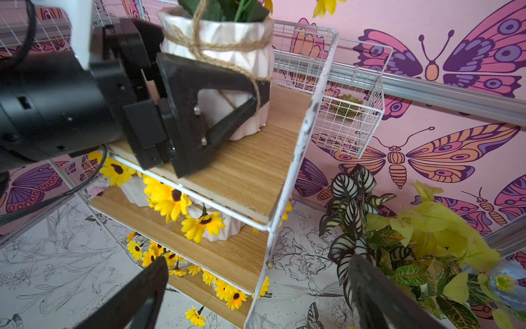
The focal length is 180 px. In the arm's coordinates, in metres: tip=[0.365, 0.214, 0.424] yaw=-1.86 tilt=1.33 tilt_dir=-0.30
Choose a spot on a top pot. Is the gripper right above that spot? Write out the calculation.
Top pot: at (228, 30)
Spot straight below the gripper: below the picture
Error right in the picture: about -0.024 m
Error up in the picture: about 0.088 m
Picture right, in the arm's axes = (cos(yaw), sin(yaw)) = (cos(-1.86), sin(-1.86)) = (-0.285, -0.958)
Picture up, in the arm's axes = (-sin(yaw), cos(yaw)) = (0.958, -0.285)
Move = error right * picture right + error up * picture up = -0.024 * (-0.285, -0.958) + 0.088 * (0.958, -0.285) = (0.091, -0.002) m
New position = tip + move = (0.365, 0.214) + (0.091, -0.002) = (0.456, 0.212) m
Distance to move = sqrt(0.091^2 + (-0.002)^2) = 0.091 m
Lined up (within 0.02 m)? 0.091 >= 0.02, so no
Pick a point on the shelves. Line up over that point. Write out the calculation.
Shelves: at (256, 159)
Spot straight below the gripper: below the picture
Error right in the picture: about -0.004 m
Error up in the picture: about 0.075 m
Picture right, in the arm's axes = (cos(yaw), sin(yaw)) = (cos(-1.86), sin(-1.86)) = (-0.285, -0.958)
Picture up, in the arm's axes = (-sin(yaw), cos(yaw)) = (0.958, -0.285)
Move = error right * picture right + error up * picture up = -0.004 * (-0.285, -0.958) + 0.075 * (0.958, -0.285) = (0.073, -0.018) m
New position = tip + move = (0.365, 0.214) + (0.073, -0.018) = (0.438, 0.196) m
Distance to move = sqrt(0.073^2 + (-0.018)^2) = 0.075 m
Lined up before the move (within 0.02 m)? 0.075 >= 0.02, so no
